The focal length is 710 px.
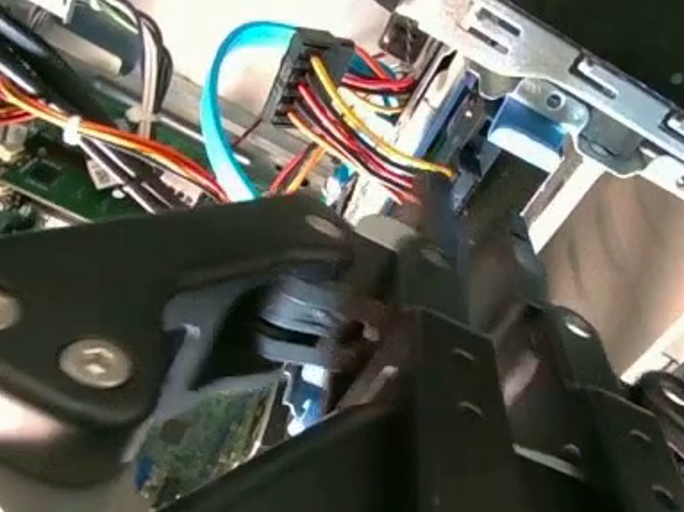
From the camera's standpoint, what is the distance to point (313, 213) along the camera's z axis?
0.115 metres

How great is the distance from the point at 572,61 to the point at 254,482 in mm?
101

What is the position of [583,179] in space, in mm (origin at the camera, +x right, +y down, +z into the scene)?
(56, -18, 161)

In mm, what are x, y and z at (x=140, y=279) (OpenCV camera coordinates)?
(-24, 3, 87)

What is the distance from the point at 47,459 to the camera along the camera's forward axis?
0.070 metres

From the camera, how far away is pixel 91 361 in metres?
0.074

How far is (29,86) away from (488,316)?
0.174 metres

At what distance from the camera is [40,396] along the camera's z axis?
0.068 m

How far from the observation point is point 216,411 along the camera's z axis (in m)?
0.424

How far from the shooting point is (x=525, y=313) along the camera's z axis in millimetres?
127

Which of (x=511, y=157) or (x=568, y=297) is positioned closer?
(x=511, y=157)

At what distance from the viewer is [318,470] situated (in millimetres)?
77

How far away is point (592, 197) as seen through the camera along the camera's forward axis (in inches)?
12.19

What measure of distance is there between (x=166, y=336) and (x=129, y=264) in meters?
0.011

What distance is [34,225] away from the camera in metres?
0.371

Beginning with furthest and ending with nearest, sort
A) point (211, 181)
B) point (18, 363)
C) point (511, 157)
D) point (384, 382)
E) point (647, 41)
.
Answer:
1. point (211, 181)
2. point (511, 157)
3. point (647, 41)
4. point (384, 382)
5. point (18, 363)

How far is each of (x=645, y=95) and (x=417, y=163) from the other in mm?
53

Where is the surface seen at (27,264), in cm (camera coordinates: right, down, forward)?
(-3.5, 0.1, 8.2)

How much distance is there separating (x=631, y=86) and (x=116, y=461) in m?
0.113

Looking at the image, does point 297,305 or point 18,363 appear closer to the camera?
point 18,363

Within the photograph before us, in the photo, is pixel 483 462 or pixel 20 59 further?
pixel 20 59

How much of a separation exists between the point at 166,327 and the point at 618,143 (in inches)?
4.43

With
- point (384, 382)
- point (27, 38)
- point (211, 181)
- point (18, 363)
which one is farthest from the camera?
point (211, 181)
